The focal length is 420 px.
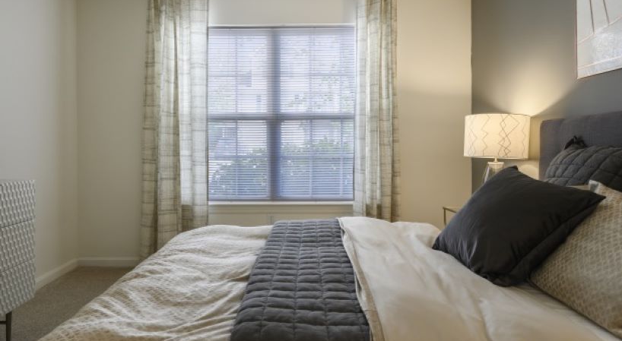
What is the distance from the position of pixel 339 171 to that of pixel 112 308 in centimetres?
284

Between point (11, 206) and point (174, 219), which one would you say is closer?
point (11, 206)

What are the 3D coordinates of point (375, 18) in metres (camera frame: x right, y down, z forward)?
(0.56, -1.34, 3.66)

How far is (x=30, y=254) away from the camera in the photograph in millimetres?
2268

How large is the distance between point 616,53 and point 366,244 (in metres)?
1.64

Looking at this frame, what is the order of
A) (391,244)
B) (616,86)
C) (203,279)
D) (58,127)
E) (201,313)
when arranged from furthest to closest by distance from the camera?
(58,127) → (616,86) → (391,244) → (203,279) → (201,313)

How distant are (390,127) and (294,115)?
0.86m

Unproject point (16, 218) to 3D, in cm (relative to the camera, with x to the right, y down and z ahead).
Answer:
(-156, 26, 212)

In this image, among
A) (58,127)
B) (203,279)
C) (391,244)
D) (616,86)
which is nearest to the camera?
(203,279)

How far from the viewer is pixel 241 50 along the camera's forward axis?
375 cm

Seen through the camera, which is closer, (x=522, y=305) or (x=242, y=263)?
(x=522, y=305)

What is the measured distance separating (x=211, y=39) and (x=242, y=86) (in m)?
0.51

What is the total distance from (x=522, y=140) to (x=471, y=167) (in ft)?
3.48

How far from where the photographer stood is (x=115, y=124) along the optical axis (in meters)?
3.65

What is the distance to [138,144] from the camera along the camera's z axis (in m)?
3.67

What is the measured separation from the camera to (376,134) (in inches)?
145

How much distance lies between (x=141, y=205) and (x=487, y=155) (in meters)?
2.85

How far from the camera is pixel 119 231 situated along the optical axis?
370 centimetres

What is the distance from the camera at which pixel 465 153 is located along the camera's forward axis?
3.12m

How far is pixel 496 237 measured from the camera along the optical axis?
5.02 feet

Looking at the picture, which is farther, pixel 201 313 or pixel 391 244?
pixel 391 244

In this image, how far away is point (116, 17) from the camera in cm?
359

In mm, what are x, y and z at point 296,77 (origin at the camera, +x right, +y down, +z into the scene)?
(-133, -862, 3812)
